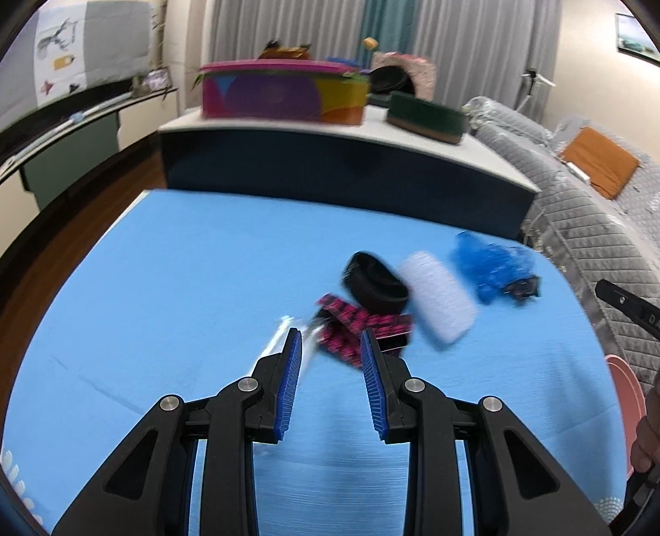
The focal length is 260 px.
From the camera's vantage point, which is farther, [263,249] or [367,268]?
[263,249]

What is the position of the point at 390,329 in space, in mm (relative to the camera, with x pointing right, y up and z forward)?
(42, -43, 176)

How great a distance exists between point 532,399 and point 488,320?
9.6cm

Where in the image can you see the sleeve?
[285,333]

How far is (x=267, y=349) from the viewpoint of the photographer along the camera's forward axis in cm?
18.4

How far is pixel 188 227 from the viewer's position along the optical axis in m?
0.275

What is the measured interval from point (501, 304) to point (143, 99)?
1718 millimetres

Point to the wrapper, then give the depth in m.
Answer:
[353, 329], 0.179 m

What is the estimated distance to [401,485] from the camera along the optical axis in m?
0.120

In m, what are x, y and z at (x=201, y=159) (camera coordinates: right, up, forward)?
(-0.182, 0.154, 0.319)

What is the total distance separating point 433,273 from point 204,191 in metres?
0.333

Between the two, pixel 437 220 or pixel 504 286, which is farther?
pixel 437 220

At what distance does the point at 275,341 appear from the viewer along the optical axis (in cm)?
19.0

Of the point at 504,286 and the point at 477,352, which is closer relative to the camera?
the point at 477,352

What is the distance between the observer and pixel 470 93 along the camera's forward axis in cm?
155.6

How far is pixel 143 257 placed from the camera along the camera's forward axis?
0.755 ft

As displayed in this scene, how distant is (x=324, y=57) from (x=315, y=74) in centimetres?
184.2

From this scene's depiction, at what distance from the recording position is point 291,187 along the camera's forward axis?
0.341 m

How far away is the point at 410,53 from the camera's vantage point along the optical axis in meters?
1.429
